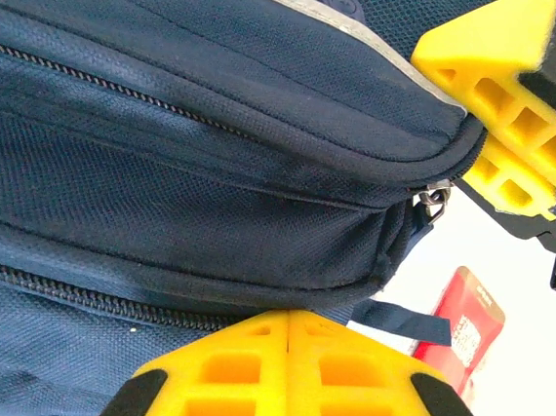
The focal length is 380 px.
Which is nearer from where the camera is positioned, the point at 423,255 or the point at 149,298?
the point at 149,298

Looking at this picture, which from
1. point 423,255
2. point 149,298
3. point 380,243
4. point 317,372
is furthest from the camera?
point 423,255

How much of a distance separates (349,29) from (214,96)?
48 mm

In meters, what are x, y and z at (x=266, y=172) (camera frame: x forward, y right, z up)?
(0.091, -0.003, 0.008)

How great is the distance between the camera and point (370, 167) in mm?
91

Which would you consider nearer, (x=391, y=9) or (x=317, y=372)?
(x=317, y=372)

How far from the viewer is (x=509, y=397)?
1.208 feet

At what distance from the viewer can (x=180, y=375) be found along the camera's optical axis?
0.062 m

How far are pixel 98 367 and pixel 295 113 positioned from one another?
7.7cm

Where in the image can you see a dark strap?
[403,324]

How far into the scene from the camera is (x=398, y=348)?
1.040 feet

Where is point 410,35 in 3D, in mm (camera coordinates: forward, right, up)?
(121, 42, 55)

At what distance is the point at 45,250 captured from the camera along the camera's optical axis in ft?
0.251

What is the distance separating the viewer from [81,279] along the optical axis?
82 mm

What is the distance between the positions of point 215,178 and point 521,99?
8.2cm

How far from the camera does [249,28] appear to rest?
9.2cm

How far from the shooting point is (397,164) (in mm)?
94

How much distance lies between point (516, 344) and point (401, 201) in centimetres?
38.5
